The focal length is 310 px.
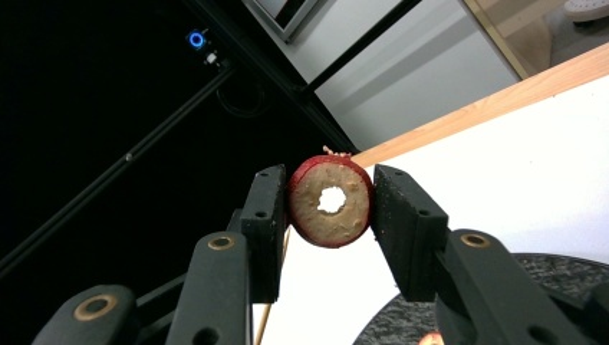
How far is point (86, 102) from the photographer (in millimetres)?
1169

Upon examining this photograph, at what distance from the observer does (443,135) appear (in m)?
0.417

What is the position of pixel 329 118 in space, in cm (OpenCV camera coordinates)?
(12.7, -26.4, 154.2)

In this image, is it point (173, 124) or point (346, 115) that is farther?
point (346, 115)

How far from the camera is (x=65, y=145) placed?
3.647ft

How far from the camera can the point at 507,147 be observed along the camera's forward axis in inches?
11.28

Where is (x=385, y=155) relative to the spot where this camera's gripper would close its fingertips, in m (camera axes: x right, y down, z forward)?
(0.124, -0.033, 0.395)

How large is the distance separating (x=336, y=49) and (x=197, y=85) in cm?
68.3

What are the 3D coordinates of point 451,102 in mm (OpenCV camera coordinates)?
(663, -311, 1396)

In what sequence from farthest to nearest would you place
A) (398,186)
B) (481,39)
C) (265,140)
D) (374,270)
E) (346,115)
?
(346,115) > (265,140) > (481,39) > (374,270) > (398,186)

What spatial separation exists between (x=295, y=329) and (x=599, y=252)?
0.266m

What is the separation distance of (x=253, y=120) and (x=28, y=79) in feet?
2.767

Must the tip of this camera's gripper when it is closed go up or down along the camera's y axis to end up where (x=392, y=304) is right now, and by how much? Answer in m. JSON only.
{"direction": "down", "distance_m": 0.088}

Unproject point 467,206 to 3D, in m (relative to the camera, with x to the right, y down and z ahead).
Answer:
(0.142, 0.030, 0.271)

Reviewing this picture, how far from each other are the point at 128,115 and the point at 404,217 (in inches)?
54.43

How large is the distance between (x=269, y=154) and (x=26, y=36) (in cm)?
100.4

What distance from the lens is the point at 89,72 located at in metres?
1.193

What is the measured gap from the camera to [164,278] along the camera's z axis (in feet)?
3.986

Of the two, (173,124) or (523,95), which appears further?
(173,124)

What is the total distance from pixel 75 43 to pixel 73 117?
0.295m

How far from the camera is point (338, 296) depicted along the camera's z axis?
316 millimetres

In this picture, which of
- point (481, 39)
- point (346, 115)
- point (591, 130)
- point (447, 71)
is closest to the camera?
point (591, 130)

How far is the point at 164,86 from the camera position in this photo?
1.327 meters

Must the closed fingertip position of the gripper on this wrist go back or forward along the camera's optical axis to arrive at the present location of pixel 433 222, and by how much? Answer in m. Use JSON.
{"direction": "back", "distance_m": 0.043}

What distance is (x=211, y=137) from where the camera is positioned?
139.4 centimetres

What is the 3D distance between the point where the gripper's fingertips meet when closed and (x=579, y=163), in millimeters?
215

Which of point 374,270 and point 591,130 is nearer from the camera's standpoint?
point 591,130
